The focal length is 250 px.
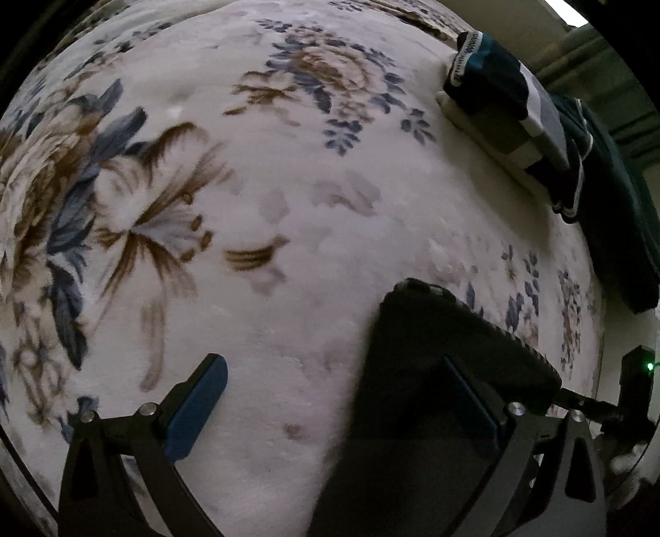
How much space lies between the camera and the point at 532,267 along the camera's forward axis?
273mm

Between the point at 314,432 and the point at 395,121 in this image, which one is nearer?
the point at 314,432

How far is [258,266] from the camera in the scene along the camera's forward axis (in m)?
0.134

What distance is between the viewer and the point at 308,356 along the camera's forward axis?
0.138m

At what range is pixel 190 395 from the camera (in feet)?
0.258

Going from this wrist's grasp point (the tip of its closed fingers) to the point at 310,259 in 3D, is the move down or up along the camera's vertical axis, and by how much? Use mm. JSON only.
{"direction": "up", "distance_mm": 47}

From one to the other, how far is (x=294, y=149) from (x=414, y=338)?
0.476 ft

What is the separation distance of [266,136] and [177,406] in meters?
0.164

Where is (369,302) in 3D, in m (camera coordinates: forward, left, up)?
(0.158, -0.024, -0.013)

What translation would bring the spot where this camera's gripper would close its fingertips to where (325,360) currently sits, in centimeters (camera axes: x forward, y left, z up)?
(1.0, 0.3, -1.1)

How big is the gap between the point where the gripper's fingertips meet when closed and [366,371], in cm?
3.3

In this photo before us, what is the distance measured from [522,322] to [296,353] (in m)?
0.272

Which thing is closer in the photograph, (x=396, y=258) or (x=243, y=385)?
(x=243, y=385)

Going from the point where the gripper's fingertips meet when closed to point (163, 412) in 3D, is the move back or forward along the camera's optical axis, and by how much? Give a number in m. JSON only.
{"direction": "back", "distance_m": 0.066}

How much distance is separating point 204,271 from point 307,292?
0.058 metres

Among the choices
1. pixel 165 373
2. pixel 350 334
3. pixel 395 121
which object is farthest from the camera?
pixel 395 121

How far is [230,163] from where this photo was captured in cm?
13.8

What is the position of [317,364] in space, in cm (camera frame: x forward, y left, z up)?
(13.9, 0.7, -4.7)

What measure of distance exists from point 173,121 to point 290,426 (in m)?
0.216

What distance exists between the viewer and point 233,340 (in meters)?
0.123

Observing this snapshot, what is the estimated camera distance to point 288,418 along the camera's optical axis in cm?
12.7

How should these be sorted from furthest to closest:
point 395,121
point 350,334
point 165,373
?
point 395,121 > point 350,334 > point 165,373

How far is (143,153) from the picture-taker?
0.118 m

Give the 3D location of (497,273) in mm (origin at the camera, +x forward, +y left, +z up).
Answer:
(229, -179, 8)

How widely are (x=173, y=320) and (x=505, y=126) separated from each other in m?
0.380

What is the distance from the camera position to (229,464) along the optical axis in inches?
4.27

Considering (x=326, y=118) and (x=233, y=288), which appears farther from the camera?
(x=326, y=118)
